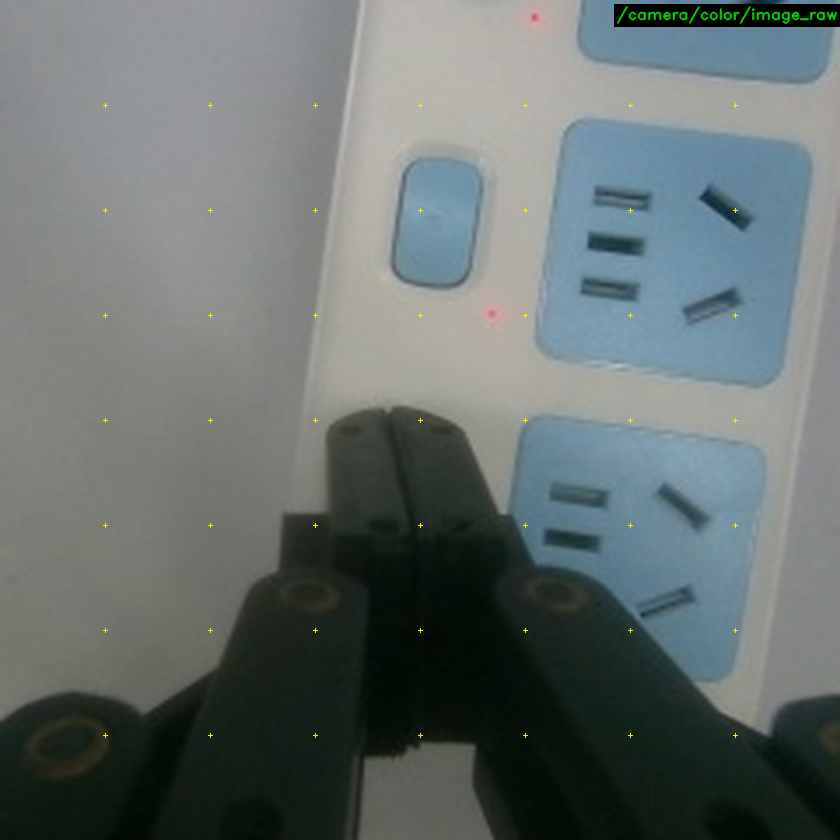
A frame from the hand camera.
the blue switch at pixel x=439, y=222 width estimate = 1.2 cm.
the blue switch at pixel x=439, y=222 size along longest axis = 1.9 cm.
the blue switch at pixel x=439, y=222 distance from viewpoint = 11.0 cm.
